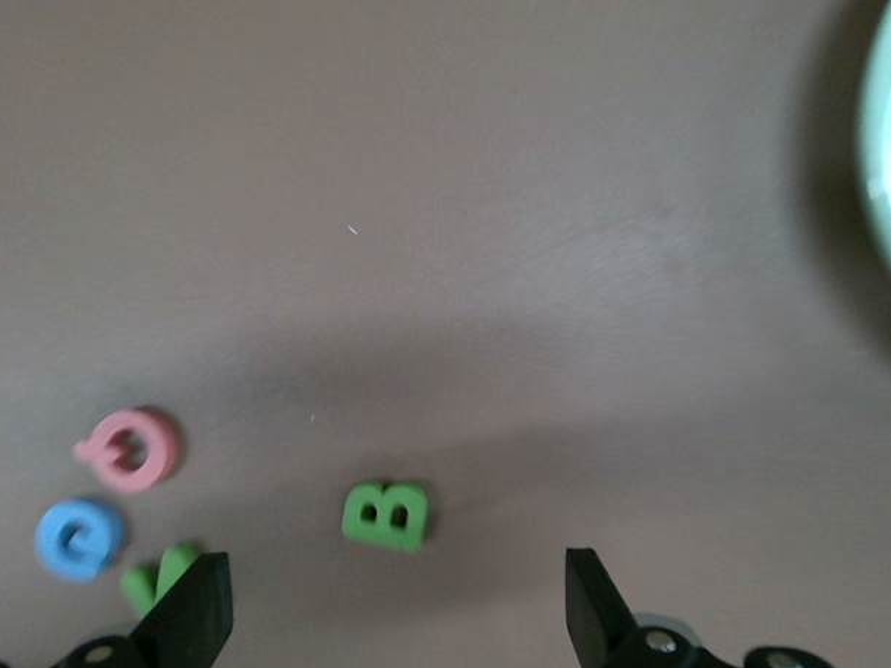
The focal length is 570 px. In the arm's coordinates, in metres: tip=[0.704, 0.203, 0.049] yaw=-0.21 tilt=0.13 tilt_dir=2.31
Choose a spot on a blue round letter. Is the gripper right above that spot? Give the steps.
Blue round letter: at (78, 538)
Spot straight below the gripper: (421, 503)
Gap right in the image ≈ -0.142 m
Gap up in the image ≈ -0.017 m
Image right, in the arm's axes = (cos(yaw), sin(yaw)) = (cos(-0.21), sin(-0.21)) = (0.978, -0.208)
Image up, in the arm's axes = (-sin(yaw), cos(yaw)) = (0.208, 0.978)
Move = gap right · image right + gap up · image up = -0.142 · (0.978, -0.208) + (-0.017) · (0.208, 0.978) = (-0.142, 0.013) m
Goal = tip + move = (0.704, 0.203) + (-0.142, 0.013) = (0.562, 0.216) m
Distance to move = √((-0.142)² + 0.013²) = 0.143 m
Lined up (within 0.02 m)? 0.143 ≥ 0.02, so no
